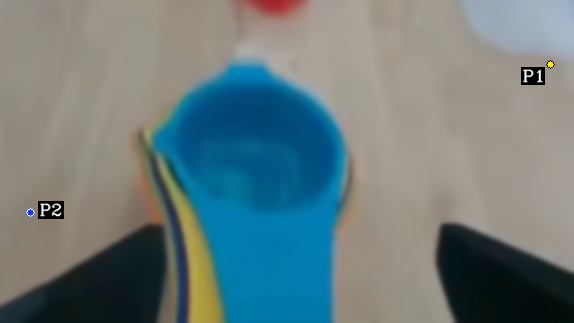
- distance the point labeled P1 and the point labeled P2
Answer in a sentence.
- I'd say 33.8 centimetres.
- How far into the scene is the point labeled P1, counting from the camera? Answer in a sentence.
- The depth is 35.1 centimetres.
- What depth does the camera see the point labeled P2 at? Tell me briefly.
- 20.6 centimetres.
